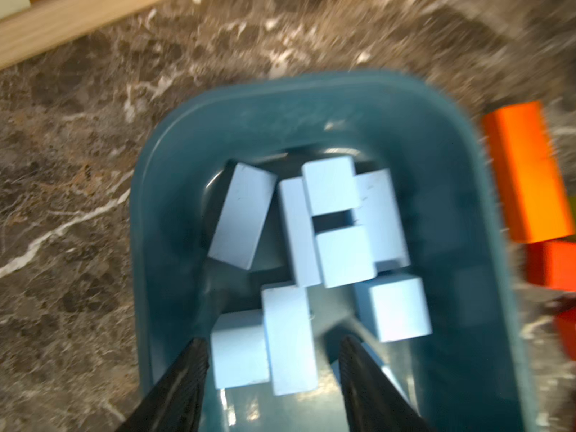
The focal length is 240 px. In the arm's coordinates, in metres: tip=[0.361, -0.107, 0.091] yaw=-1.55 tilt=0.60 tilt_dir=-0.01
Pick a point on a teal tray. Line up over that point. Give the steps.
Teal tray: at (374, 116)
Going straight down, the gripper lands at: (267, 308)
Error right in the picture ≈ 0.061 m
Error up in the picture ≈ 0.105 m
Picture right, in the arm's axes = (cos(yaw), sin(yaw)) = (cos(-1.55), sin(-1.55)) = (0.021, -1.000)
Picture up, in the arm's axes = (-sin(yaw), cos(yaw)) = (1.000, 0.021)
Move = error right × picture right + error up × picture up = 0.061 × (0.021, -1.000) + 0.105 × (1.000, 0.021) = (0.106, -0.059) m
Goal = tip + move = (0.361, -0.107) + (0.106, -0.059) = (0.467, -0.166) m
Distance to move = √(0.106² + (-0.059)²) = 0.121 m
Lined up to begin with (within 0.02 m)? 0.121 ≥ 0.02, so no
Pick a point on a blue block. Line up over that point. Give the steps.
Blue block: at (240, 368)
Going straight down, the gripper lands at: (267, 308)
Error right in the picture ≈ -0.016 m
Error up in the picture ≈ -0.028 m
Picture right, in the arm's axes = (cos(yaw), sin(yaw)) = (cos(-1.55), sin(-1.55)) = (0.021, -1.000)
Picture up, in the arm's axes = (-sin(yaw), cos(yaw)) = (1.000, 0.021)
Move = error right × picture right + error up × picture up = -0.016 × (0.021, -1.000) + (-0.028) × (1.000, 0.021) = (-0.028, 0.015) m
Goal = tip + move = (0.361, -0.107) + (-0.028, 0.015) = (0.333, -0.092) m
Distance to move = √((-0.028)² + 0.015²) = 0.032 m
Lined up to begin with (within 0.02 m)? 0.032 ≥ 0.02, so no
